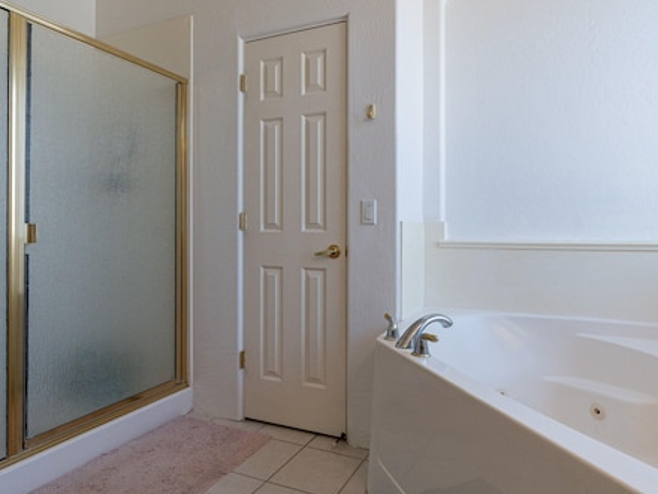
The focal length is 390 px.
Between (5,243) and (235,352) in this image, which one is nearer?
(5,243)

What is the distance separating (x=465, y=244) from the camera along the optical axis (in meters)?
1.93

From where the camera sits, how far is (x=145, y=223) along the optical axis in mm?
2104

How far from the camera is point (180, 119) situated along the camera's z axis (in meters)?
2.23

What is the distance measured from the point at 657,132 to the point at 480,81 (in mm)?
804

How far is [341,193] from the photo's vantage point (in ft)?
6.18

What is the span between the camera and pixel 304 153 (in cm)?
196

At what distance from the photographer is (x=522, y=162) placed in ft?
6.00

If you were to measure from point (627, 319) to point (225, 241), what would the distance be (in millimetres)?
1952

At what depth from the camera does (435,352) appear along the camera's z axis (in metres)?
1.55

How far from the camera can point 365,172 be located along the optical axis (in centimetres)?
179

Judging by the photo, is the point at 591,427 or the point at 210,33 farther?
the point at 210,33

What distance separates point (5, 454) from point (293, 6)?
2199 millimetres

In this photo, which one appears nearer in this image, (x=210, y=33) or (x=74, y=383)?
(x=74, y=383)

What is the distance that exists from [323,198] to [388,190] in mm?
339

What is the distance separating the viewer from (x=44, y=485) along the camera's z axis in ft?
5.30

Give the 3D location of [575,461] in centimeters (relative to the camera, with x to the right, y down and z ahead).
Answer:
(44, 38, 69)

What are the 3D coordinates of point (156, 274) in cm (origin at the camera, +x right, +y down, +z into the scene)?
(-89, 14, 216)

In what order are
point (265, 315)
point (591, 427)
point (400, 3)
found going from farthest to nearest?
point (265, 315)
point (400, 3)
point (591, 427)

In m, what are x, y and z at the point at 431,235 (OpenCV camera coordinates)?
(0.54, -0.06, 2.02)

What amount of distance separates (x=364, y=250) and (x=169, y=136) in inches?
49.5

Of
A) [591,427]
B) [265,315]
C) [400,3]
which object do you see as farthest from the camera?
[265,315]

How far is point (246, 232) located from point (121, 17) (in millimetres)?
1604
